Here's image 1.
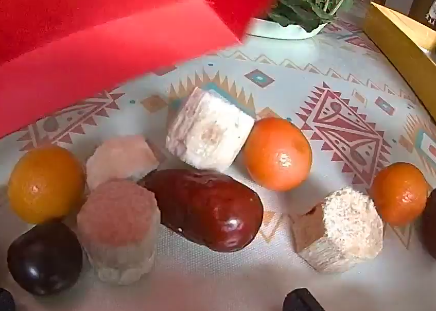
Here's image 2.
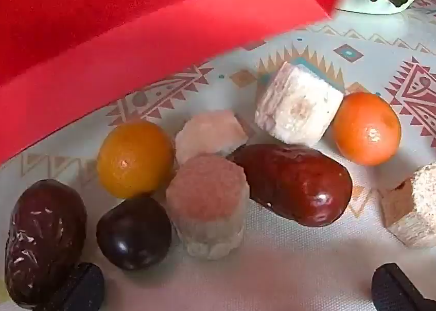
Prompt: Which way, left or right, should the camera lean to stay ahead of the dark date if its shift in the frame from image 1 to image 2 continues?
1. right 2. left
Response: 1.

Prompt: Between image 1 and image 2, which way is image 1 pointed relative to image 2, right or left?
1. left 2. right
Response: 2.

